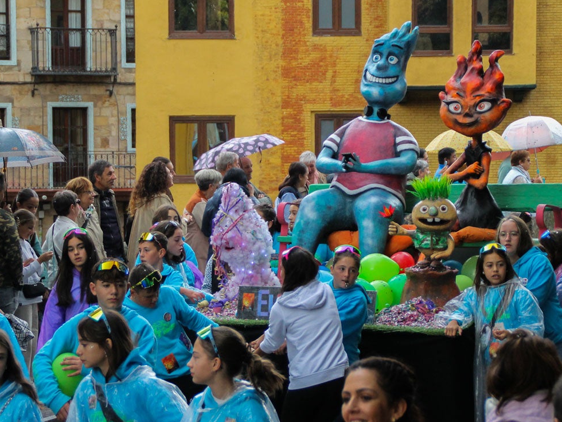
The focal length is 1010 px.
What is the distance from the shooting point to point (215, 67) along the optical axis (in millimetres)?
21456

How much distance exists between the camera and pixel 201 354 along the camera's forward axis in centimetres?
462

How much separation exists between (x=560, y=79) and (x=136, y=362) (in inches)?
718

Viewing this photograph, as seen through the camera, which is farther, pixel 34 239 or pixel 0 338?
pixel 34 239

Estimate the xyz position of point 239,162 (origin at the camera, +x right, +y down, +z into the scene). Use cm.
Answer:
(-50, -59, 1246)

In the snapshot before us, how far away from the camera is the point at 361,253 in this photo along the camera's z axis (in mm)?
8445

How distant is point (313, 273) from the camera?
606 cm

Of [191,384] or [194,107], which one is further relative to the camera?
[194,107]

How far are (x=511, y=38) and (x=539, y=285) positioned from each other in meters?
15.5

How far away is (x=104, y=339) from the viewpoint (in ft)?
15.9

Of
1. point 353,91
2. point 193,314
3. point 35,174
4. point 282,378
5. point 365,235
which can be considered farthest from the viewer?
point 35,174

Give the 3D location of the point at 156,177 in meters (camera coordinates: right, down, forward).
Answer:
(-1.20, -0.33, 9.79)

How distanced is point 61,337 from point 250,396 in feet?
4.24

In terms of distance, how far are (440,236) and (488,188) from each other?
165 cm

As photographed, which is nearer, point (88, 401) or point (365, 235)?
point (88, 401)

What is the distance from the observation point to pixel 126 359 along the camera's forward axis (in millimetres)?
4893

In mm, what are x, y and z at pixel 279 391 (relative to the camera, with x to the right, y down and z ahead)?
(-9, 1196, 6731)

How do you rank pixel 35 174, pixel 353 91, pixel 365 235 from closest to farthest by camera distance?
pixel 365 235 < pixel 353 91 < pixel 35 174

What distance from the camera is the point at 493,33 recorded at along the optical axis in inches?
835

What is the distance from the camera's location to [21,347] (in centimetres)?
786

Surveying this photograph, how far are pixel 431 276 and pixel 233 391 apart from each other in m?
3.19

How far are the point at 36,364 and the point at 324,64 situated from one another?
55.1 feet

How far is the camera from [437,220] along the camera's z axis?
25.0ft
